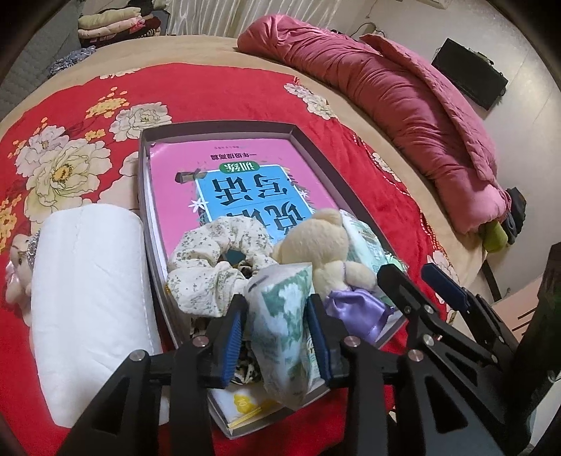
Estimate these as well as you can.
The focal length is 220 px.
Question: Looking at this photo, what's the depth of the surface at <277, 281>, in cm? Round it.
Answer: Roughly 10 cm.

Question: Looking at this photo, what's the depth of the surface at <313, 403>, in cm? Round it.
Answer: Roughly 14 cm.

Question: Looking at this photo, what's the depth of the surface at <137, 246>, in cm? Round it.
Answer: Roughly 11 cm.

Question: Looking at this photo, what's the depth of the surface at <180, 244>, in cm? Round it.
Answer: Roughly 14 cm.

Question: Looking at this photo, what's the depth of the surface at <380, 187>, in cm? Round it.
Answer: Roughly 34 cm.

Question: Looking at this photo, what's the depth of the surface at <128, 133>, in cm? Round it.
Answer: Roughly 23 cm.

